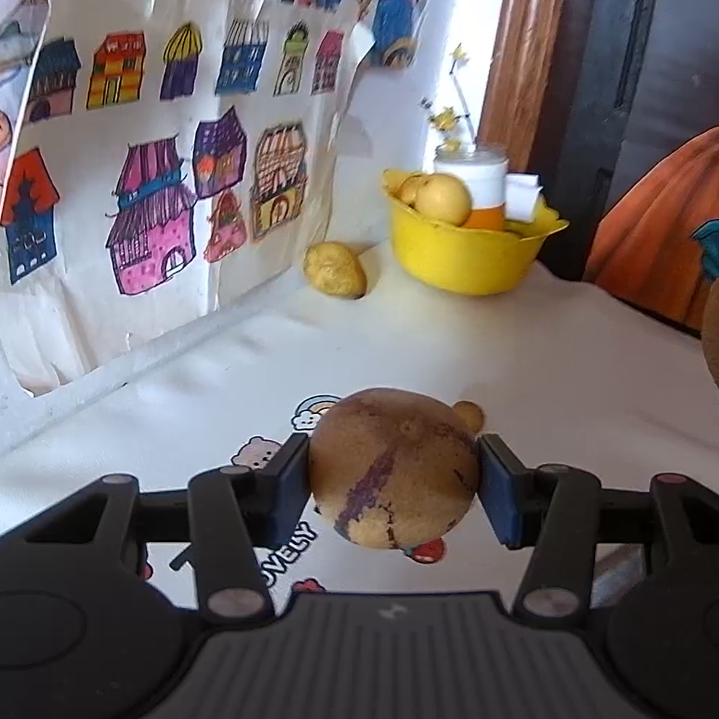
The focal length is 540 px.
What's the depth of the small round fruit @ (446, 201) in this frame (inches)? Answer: 20.7 in
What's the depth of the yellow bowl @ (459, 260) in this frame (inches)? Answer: 22.4 in
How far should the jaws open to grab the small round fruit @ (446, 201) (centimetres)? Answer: 5.7 cm
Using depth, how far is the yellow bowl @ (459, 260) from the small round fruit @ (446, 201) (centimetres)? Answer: 7.1 cm
